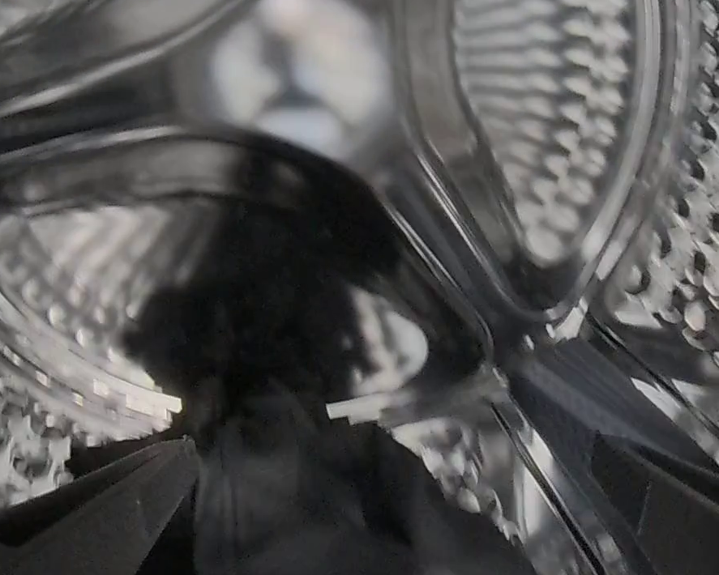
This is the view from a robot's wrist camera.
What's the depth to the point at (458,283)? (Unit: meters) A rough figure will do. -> 0.26 m.
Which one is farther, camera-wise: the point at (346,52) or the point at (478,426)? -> The point at (478,426).
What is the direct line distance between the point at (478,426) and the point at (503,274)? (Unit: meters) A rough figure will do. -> 0.11 m.
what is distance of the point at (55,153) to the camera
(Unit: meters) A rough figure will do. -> 0.18 m.
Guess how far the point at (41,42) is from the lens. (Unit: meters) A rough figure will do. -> 0.15 m.
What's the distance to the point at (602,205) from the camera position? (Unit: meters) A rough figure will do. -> 0.27 m.
